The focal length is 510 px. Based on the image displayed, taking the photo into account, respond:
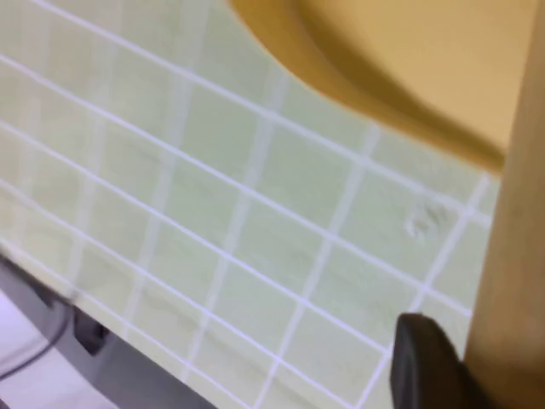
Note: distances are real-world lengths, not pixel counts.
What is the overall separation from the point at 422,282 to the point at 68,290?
0.24 meters

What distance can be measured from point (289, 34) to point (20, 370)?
340 mm

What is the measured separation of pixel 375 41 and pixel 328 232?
0.09m

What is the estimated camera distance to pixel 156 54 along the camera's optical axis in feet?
0.86

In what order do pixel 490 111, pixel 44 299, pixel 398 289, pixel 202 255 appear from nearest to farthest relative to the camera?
pixel 490 111, pixel 398 289, pixel 202 255, pixel 44 299

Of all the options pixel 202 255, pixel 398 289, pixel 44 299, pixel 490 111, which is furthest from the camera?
pixel 44 299

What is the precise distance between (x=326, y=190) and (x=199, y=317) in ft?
0.38

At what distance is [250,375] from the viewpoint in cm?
29.9

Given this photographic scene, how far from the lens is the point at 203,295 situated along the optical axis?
0.30 meters

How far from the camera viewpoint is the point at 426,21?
0.662 feet

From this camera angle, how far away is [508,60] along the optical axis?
193mm

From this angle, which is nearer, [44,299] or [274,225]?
[274,225]

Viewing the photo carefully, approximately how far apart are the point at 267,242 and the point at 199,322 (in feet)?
0.24

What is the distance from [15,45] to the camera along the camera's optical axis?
30.3 cm

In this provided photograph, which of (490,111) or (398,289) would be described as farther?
(398,289)

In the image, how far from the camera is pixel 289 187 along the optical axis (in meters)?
0.25

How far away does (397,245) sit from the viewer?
9.27 inches

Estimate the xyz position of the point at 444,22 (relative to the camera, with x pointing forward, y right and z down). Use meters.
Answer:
(0.199, 0.066, -0.074)

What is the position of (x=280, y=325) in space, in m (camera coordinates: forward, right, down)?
(0.279, 0.005, 0.059)

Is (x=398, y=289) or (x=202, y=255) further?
(x=202, y=255)

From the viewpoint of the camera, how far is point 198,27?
24.6 centimetres

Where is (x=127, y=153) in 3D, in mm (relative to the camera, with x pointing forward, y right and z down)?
(291, -81, -35)

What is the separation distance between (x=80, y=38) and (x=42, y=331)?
218 mm
